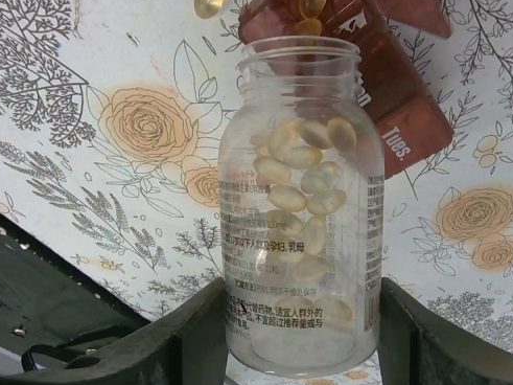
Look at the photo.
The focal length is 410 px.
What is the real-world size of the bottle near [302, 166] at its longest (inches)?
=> ~3.6 inches
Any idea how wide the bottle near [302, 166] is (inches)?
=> ~1.8 inches
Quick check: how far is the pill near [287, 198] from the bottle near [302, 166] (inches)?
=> ~0.4 inches
